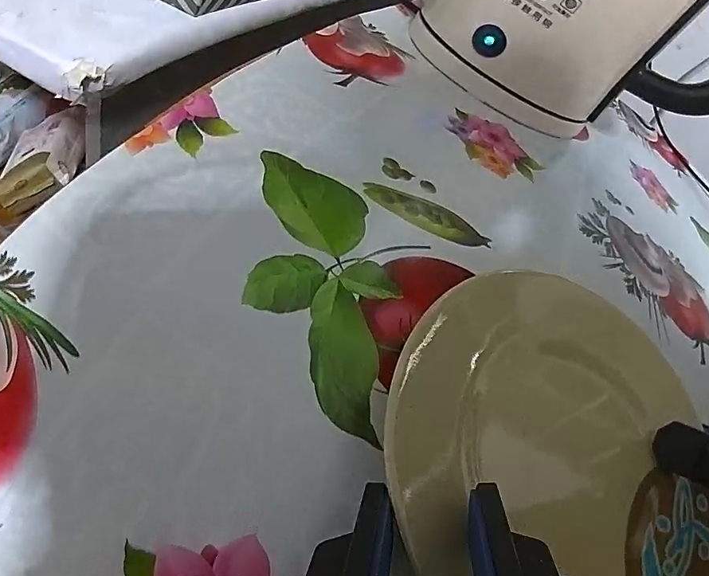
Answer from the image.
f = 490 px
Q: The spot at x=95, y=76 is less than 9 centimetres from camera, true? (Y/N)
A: N
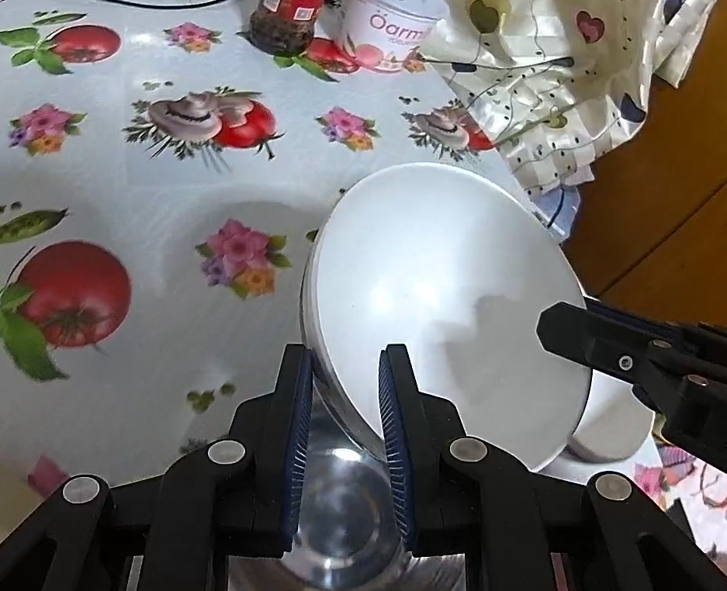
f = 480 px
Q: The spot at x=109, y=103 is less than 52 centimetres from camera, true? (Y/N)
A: Y
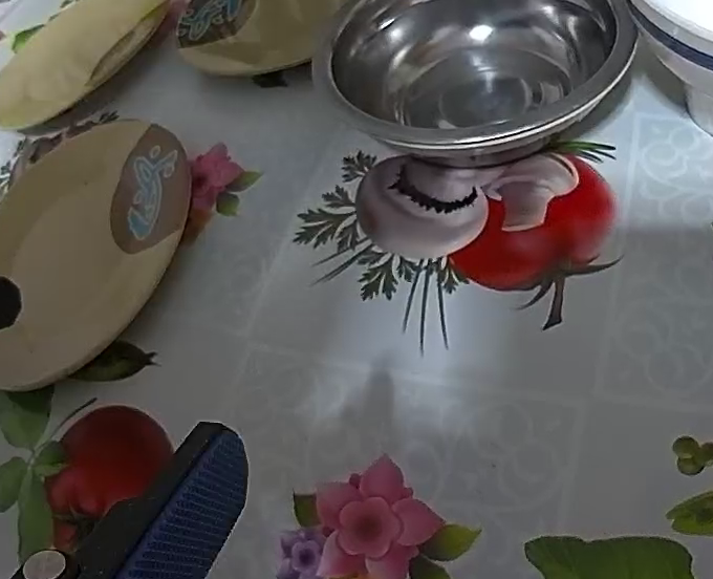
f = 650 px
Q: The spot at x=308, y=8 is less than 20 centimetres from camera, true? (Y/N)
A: N
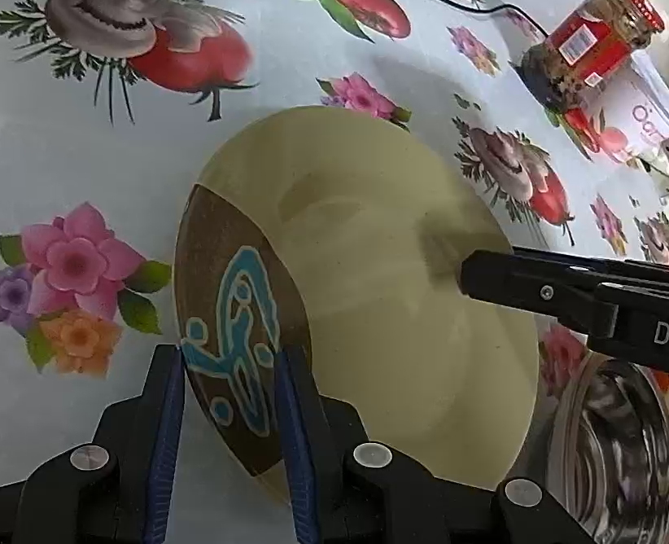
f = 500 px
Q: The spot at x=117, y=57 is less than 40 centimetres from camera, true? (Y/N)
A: Y
